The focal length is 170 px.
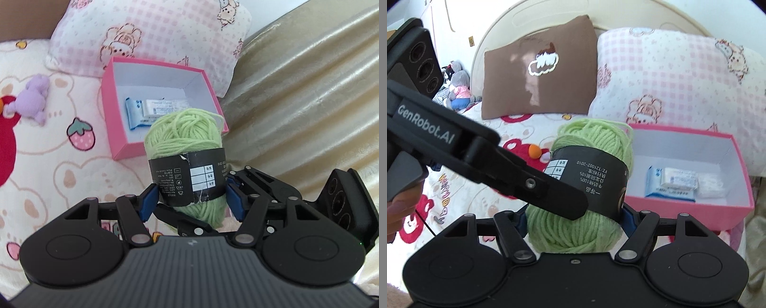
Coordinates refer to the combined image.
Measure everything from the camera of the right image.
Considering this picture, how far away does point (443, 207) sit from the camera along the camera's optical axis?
440mm

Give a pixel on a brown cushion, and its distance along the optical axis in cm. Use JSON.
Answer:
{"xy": [541, 71], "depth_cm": 56.6}

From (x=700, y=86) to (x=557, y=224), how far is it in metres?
0.476

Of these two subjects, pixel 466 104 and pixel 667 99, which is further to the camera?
pixel 466 104

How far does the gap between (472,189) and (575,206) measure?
1.707 feet

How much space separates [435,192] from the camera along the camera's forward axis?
496mm

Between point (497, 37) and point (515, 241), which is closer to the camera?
point (515, 241)

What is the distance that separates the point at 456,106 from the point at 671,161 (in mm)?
1431

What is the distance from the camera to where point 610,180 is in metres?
0.105

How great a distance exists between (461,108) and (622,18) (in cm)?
124.6

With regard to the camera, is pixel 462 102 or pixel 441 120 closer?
pixel 441 120

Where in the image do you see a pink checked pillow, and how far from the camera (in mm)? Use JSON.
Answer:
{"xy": [671, 78], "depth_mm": 375}

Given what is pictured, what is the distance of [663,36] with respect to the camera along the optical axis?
1.146 ft

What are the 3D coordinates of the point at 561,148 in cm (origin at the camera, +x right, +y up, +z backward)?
(-0.9, 1.0, -11.4)

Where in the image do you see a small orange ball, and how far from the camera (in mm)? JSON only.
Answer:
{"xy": [534, 150], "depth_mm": 521}

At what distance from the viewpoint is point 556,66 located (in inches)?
20.89

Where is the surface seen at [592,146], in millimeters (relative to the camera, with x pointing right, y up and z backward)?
(11, 12, -113)

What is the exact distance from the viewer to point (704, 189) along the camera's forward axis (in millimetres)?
311

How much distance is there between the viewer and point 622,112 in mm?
461

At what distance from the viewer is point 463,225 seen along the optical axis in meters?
0.071
